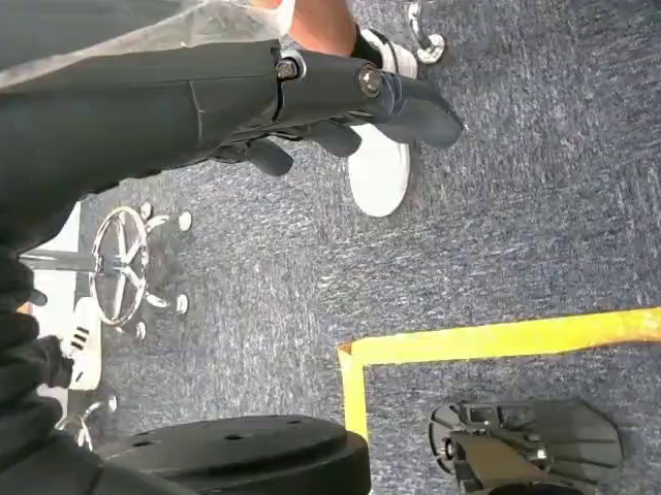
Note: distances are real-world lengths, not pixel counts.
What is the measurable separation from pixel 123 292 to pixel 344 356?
71.7cm

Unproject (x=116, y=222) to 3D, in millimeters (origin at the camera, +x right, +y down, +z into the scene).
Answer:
(-596, -71, 1236)

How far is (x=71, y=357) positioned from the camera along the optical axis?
1.268 meters

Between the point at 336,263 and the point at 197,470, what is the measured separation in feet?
2.115

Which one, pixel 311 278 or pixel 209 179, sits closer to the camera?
pixel 311 278

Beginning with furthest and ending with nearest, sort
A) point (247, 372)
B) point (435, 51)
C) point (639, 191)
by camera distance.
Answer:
1. point (247, 372)
2. point (435, 51)
3. point (639, 191)

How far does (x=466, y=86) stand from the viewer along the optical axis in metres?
0.655

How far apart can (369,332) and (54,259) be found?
2.526ft

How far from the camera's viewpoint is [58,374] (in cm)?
124.4

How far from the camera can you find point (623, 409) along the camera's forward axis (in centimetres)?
47.8

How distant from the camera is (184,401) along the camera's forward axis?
0.982 meters

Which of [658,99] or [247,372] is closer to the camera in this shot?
[658,99]

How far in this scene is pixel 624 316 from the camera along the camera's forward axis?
489 mm

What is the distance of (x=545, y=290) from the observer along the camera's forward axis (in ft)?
1.790

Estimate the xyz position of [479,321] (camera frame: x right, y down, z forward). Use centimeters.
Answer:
(20.1, 10.0, 59.3)

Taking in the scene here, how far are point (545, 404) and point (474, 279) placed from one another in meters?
0.177

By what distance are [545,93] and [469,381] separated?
0.397 m

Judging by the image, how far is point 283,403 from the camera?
2.617 ft

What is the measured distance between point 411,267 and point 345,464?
54.5 centimetres

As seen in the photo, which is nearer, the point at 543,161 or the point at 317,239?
the point at 543,161

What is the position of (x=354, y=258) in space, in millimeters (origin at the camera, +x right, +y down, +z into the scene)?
(41, 18, 743)

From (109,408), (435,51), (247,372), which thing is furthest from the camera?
(109,408)

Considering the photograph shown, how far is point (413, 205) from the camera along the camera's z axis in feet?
2.245
